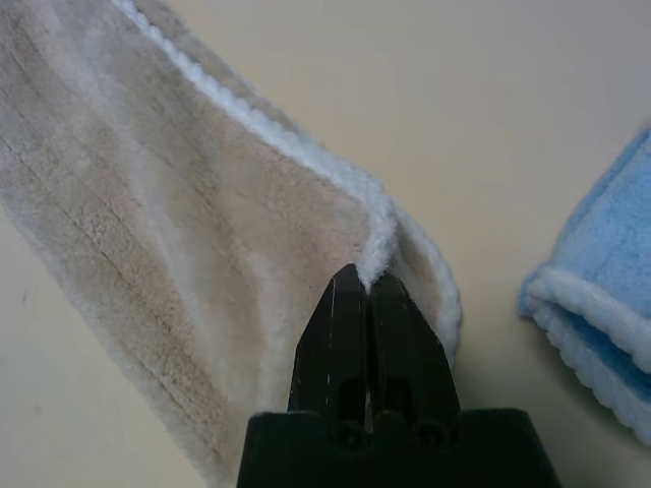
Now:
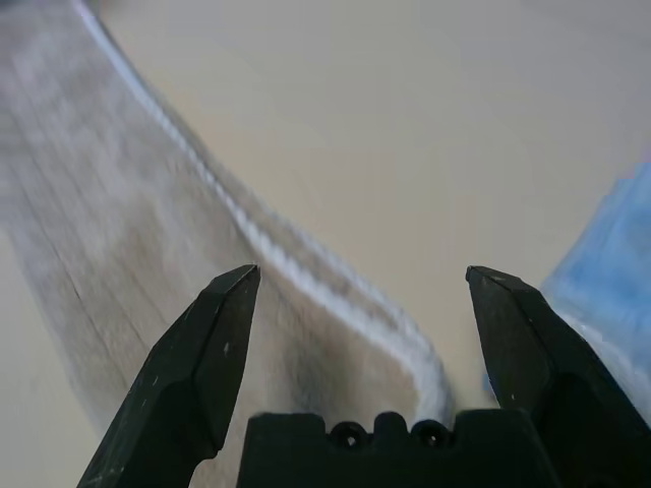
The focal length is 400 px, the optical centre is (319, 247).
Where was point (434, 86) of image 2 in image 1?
out of view
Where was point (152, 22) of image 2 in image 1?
out of view
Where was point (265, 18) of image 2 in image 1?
out of view
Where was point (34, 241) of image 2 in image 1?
out of view
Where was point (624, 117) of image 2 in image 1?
out of view
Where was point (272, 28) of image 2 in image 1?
out of view
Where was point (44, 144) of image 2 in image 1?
out of view
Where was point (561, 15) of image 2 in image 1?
out of view
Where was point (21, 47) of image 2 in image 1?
out of view
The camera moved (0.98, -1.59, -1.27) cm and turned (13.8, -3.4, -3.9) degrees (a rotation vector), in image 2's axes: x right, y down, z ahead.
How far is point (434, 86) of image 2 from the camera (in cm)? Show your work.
Match in image 1: out of view, so can't triangulate
Depth ≈ 28.6 cm
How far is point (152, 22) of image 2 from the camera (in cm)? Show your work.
Match in image 1: out of view, so can't triangulate
Depth ≈ 36.3 cm
